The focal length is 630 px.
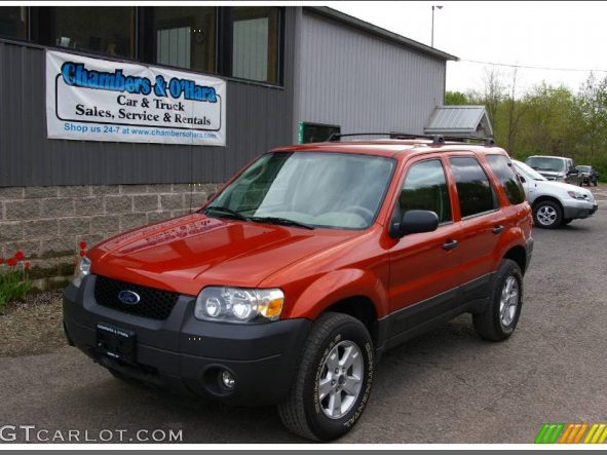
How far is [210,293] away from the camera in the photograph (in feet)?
11.4

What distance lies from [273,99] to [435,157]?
6.22m

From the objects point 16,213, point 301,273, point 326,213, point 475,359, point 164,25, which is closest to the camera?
point 301,273

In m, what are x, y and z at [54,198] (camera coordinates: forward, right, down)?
(7.56, -2.95, -0.34)

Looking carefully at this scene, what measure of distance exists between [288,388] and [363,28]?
11673 mm

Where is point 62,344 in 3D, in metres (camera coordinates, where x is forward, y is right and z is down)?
(5.64, -2.14, 1.04)

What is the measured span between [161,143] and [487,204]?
16.2ft

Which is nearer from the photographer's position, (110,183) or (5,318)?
(5,318)

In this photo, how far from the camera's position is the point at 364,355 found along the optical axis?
13.1ft

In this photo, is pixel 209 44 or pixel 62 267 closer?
pixel 62 267

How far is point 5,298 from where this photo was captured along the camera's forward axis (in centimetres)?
669

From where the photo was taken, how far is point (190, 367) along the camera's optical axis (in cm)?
341

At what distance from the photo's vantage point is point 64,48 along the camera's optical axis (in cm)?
752

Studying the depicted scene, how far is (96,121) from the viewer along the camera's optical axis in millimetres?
7938

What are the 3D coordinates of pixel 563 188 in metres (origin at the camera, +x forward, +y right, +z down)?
(15.36, 6.34, -0.95)

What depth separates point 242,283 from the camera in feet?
11.2

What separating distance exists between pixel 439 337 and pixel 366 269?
241 centimetres

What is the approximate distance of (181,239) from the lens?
4.15m

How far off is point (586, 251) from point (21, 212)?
9908 millimetres

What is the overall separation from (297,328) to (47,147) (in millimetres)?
5131

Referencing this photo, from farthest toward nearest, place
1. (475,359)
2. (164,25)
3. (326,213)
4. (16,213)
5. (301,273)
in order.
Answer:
(164,25) > (16,213) > (475,359) > (326,213) > (301,273)

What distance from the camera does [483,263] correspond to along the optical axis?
5519 mm
